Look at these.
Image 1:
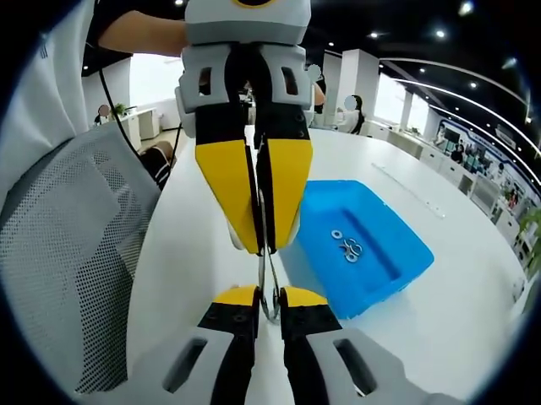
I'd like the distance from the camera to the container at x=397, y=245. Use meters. 0.18
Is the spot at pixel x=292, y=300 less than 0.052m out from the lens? No.
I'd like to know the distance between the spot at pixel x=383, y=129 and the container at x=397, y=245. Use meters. 3.32
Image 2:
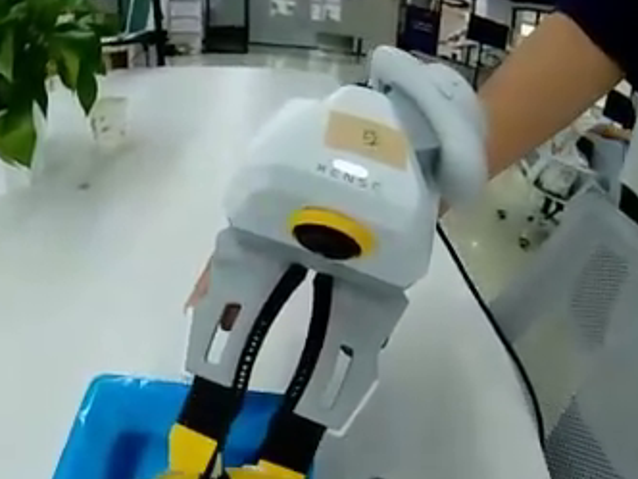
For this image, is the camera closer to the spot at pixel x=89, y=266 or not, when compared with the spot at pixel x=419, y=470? No.
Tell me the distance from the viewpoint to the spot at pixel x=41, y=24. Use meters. 0.34
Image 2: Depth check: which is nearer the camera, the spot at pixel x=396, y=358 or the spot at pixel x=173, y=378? spot at pixel x=173, y=378
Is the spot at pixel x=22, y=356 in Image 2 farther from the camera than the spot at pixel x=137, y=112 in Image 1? No.
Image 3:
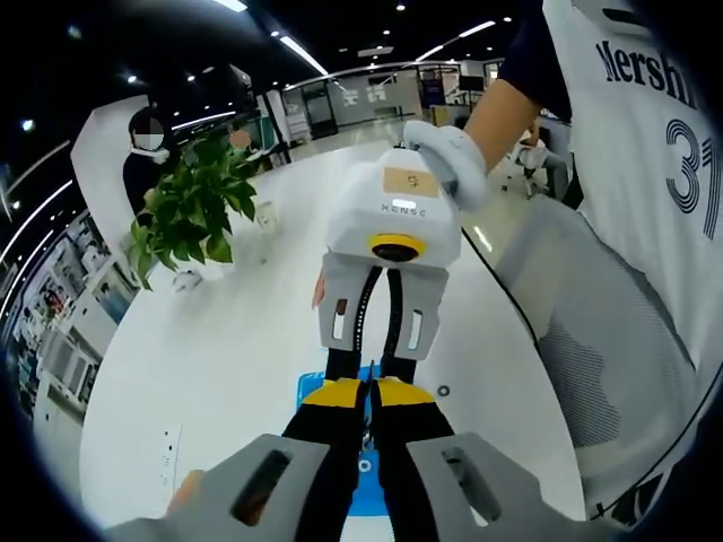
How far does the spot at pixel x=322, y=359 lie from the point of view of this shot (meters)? 0.33
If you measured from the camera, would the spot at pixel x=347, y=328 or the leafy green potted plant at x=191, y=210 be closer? spot at pixel x=347, y=328
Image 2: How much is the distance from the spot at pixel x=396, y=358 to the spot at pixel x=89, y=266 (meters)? 0.29
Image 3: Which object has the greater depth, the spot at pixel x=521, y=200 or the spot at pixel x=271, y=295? spot at pixel x=521, y=200
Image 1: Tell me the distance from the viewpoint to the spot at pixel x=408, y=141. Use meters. 2.27
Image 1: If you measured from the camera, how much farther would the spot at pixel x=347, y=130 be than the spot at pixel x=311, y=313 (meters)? 1.81
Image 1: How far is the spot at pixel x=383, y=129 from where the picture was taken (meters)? 2.54
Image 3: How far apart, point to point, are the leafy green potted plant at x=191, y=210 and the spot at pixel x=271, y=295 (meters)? 0.24
